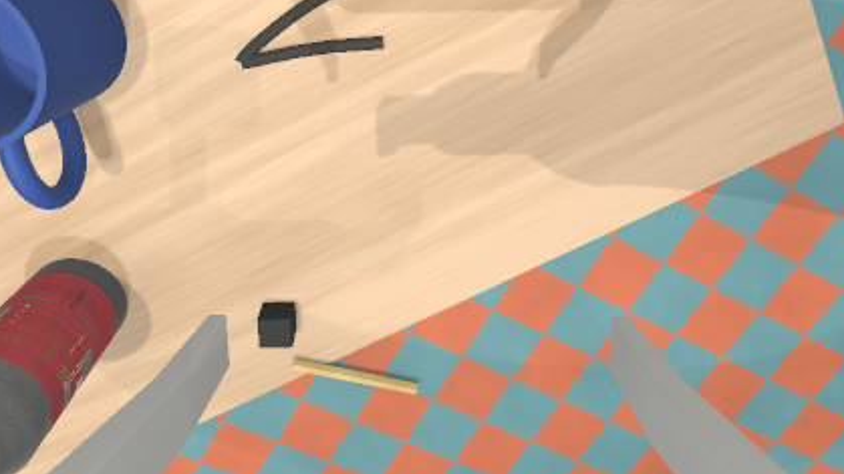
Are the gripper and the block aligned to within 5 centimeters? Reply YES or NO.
NO

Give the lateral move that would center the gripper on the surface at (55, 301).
Around 17.3 centimeters left.

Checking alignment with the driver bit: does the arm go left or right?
Left!

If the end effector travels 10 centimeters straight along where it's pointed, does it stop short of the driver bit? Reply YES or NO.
YES

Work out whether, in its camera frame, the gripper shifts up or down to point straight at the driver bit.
Down, in the camera frame.

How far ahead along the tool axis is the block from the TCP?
16.8 centimeters forward.

